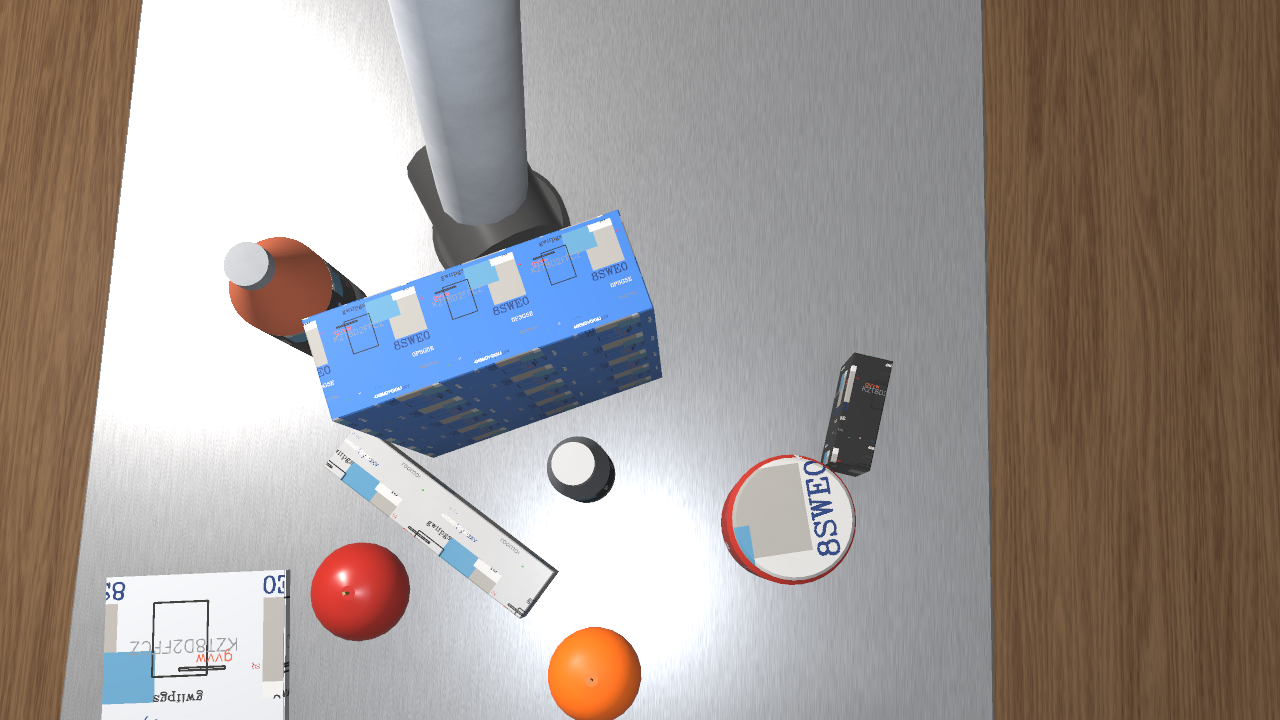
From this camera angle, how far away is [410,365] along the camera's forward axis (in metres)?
0.645

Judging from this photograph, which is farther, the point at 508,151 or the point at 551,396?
the point at 551,396

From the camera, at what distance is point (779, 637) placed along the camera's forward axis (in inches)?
34.22

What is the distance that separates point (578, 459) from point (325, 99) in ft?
1.333

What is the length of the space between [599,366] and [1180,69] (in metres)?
1.361

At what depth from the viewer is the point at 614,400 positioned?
0.904 meters

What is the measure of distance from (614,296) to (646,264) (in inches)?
10.99

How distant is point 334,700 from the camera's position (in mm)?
874

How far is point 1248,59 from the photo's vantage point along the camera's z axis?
5.651ft

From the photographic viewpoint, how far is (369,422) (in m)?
0.681

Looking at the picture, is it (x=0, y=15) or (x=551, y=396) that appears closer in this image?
(x=551, y=396)

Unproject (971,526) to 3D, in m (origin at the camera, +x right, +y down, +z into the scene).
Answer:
(0.258, 0.130, 0.878)

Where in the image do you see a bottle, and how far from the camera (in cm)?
(581, 469), 78.0 cm

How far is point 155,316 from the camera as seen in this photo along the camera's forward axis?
93.0 cm

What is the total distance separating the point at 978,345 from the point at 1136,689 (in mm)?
928

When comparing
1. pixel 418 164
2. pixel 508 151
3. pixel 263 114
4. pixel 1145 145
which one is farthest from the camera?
pixel 1145 145

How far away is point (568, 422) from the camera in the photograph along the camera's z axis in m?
0.903

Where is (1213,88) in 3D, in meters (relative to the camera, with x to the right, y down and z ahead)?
(0.873, -0.413, 1.717)
